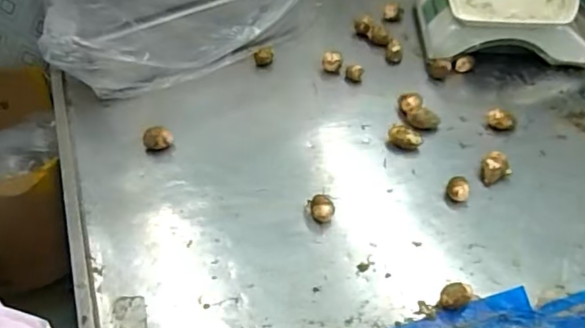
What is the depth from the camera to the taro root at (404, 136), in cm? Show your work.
Edges: (386, 139), (423, 139)
Real size parallel to the image plane: about 6.1 cm
Apparent size = 423 - 386 = 37 px
Focal length: about 540 px
Depth = focal length * real size / apparent size = 540 * 6.1 / 37 = 89.0 cm
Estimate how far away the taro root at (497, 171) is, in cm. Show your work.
Edges: (493, 151), (493, 185)
Real size parallel to the image plane: about 5.3 cm
Apparent size = 185 - 151 = 34 px
Depth = focal length * real size / apparent size = 540 * 5.3 / 34 = 84.2 cm
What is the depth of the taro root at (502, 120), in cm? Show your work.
Edges: (485, 120), (516, 120)
Real size parallel to the image plane: about 5.3 cm
Apparent size = 516 - 485 = 31 px
Depth = focal length * real size / apparent size = 540 * 5.3 / 31 = 92.3 cm
